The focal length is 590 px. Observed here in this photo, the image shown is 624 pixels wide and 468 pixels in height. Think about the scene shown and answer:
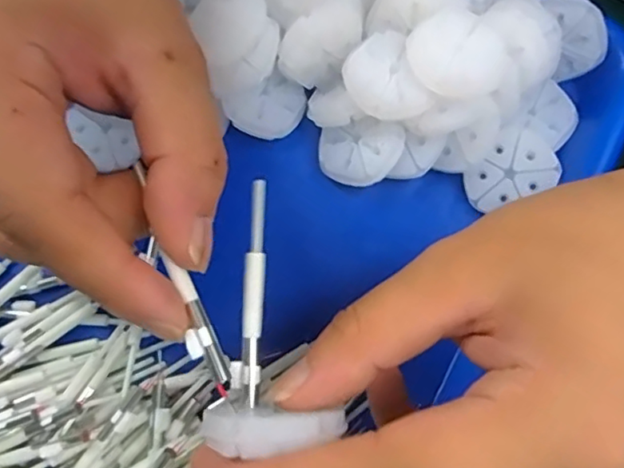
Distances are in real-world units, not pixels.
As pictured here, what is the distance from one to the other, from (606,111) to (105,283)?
0.712ft

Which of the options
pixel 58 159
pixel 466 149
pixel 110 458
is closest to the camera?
pixel 58 159

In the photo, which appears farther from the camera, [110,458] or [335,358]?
[110,458]

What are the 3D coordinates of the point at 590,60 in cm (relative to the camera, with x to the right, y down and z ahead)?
(12.1, -7.6, 25.3)

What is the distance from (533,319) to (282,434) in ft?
0.216

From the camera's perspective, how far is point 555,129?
25.7 centimetres

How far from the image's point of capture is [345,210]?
0.263m

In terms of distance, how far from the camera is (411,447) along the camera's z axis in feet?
0.409

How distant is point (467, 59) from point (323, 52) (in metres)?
0.059

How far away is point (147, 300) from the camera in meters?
0.149

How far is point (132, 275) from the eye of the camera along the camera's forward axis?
0.147 metres

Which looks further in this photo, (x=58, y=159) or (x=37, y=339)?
(x=37, y=339)

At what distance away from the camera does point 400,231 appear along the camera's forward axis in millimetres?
262

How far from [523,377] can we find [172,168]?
0.100m

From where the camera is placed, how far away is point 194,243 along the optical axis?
0.155 meters

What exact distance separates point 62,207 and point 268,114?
0.438ft

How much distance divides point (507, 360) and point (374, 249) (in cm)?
12.9

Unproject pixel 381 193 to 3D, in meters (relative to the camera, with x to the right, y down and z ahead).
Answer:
(0.031, -0.018, 0.263)

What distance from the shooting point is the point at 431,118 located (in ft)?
0.774

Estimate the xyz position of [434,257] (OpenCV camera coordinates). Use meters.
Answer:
(0.034, 0.007, 0.163)

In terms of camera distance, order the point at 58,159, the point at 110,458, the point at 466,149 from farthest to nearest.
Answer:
the point at 466,149 > the point at 110,458 > the point at 58,159

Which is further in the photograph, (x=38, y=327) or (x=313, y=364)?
(x=38, y=327)

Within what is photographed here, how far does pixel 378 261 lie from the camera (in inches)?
10.32
